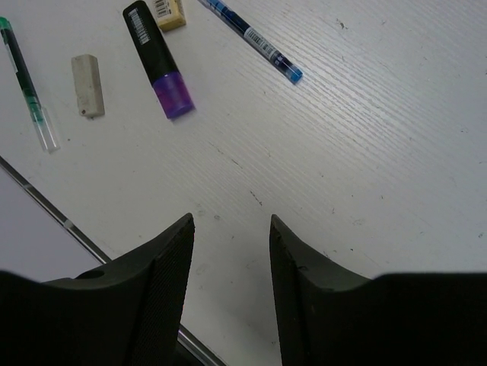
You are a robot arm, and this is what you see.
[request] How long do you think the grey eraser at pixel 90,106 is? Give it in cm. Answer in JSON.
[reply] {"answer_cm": 5.6}
